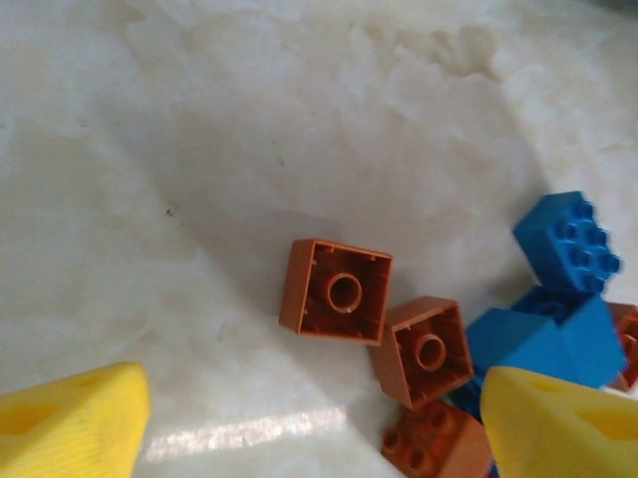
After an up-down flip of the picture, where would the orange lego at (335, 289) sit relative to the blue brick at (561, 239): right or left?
left
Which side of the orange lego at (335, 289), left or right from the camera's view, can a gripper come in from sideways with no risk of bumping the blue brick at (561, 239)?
left
